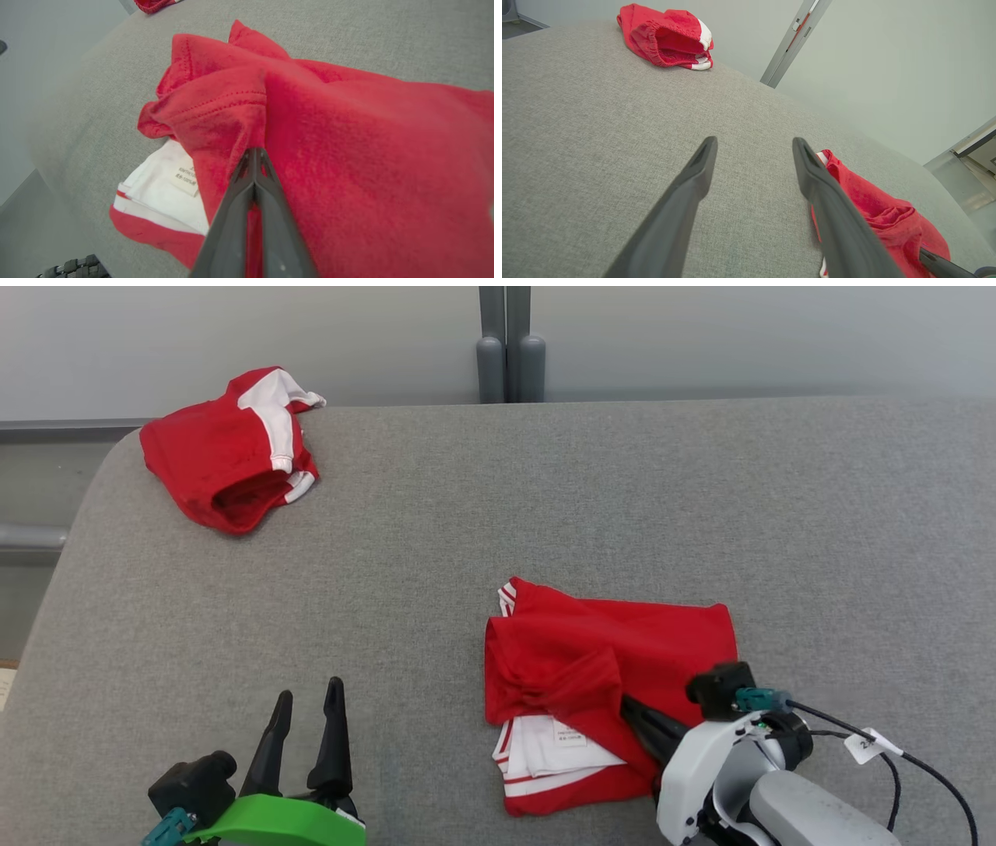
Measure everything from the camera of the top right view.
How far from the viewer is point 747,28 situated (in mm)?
651

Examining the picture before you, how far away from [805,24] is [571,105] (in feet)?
2.21

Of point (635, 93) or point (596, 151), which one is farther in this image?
point (635, 93)

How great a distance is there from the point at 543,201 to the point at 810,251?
0.24 m

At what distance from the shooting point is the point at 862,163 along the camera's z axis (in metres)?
0.36

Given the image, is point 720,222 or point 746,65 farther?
point 746,65

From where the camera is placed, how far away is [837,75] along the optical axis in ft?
2.40

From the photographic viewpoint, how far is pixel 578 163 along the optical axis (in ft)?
0.51

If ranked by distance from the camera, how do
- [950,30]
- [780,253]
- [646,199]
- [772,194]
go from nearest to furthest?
1. [646,199]
2. [780,253]
3. [772,194]
4. [950,30]

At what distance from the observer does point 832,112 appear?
2.721 feet

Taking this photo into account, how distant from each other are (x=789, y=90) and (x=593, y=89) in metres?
0.68

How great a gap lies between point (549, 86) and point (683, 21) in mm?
223

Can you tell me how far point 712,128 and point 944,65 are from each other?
0.93 meters

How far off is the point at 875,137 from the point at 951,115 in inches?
12.82

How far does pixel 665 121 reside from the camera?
22.3 centimetres

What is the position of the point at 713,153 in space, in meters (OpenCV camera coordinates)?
(-0.018, 0.011, 0.097)

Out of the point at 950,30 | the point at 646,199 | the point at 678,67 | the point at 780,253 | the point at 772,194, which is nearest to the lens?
the point at 646,199

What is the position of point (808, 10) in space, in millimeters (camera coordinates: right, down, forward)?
(194, -401, 608)

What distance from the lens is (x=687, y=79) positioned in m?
0.30

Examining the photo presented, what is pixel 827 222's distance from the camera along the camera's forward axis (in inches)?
2.64

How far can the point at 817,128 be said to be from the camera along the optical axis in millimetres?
389

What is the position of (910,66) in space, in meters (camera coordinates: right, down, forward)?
(0.609, -0.251, 0.688)

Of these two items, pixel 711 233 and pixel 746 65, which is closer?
pixel 711 233
